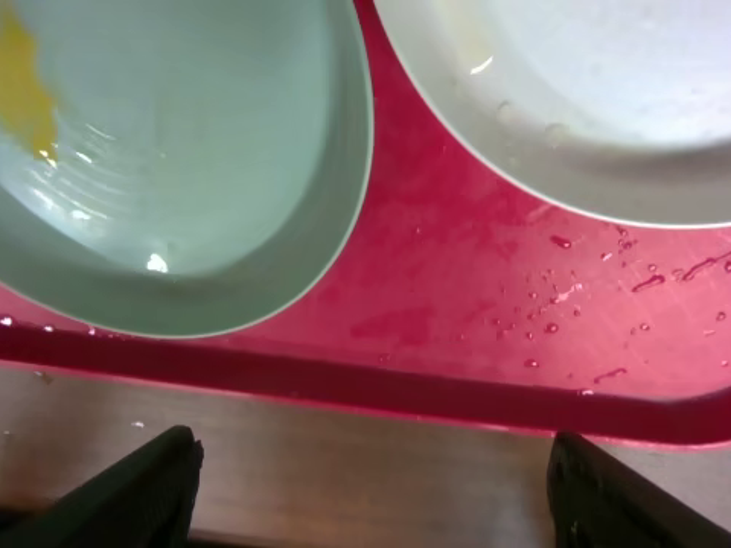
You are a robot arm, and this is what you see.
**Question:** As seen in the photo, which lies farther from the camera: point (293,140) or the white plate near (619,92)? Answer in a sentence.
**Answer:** Given point (293,140) and the white plate near (619,92), the farther one from the lens is point (293,140).

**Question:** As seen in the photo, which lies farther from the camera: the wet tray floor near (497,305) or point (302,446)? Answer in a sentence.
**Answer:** Given the wet tray floor near (497,305) and point (302,446), the farther one from the lens is point (302,446).

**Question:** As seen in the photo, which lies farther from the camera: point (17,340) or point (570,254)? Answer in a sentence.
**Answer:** Given point (17,340) and point (570,254), the farther one from the lens is point (17,340).

